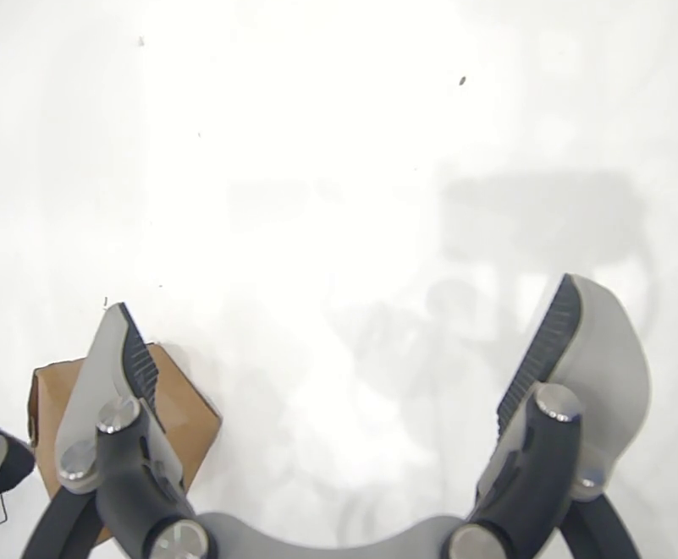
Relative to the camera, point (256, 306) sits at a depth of 9.6 in.
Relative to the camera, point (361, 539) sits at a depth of 8.3 in.
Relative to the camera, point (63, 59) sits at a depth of 14.3 in.
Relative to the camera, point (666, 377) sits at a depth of 5.7 in.
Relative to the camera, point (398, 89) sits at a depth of 7.7 in.
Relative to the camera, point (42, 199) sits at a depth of 15.2 in.
